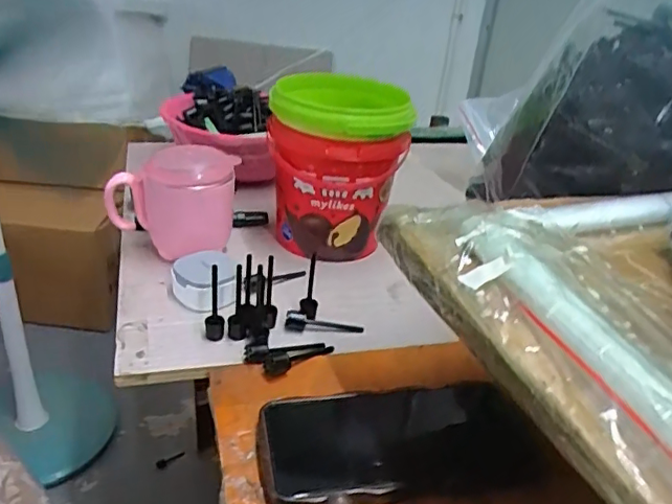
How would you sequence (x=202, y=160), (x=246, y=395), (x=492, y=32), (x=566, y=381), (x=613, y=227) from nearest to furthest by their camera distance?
1. (x=566, y=381)
2. (x=613, y=227)
3. (x=246, y=395)
4. (x=202, y=160)
5. (x=492, y=32)

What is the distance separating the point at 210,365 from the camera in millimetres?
431

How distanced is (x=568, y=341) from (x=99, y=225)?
1.33 m

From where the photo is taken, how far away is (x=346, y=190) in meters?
0.53

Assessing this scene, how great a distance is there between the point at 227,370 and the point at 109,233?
1112 mm

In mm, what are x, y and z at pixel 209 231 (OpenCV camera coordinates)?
(-124, -20, 581)

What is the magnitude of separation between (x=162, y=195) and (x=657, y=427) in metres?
0.41

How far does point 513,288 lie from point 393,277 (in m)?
0.28

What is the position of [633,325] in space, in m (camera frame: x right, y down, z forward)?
(0.132, 0.033, 0.262)

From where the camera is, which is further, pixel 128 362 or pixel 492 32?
pixel 492 32

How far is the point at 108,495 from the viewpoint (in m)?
1.13

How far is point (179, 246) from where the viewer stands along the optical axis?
0.59 m

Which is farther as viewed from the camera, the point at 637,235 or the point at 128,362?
the point at 128,362

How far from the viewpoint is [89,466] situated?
1196 millimetres

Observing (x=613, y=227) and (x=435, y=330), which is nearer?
(x=613, y=227)

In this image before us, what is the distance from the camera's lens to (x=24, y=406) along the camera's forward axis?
3.952 feet

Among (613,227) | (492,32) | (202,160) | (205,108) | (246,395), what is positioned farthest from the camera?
(492,32)

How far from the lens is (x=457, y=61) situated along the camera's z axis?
5.765 feet

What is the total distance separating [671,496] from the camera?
18.5 cm

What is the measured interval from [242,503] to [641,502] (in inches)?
8.47

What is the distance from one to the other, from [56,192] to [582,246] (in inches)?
56.17

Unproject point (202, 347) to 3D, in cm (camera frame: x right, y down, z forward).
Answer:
(-10.1, 7.3, 44.9)

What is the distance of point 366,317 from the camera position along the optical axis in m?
0.52
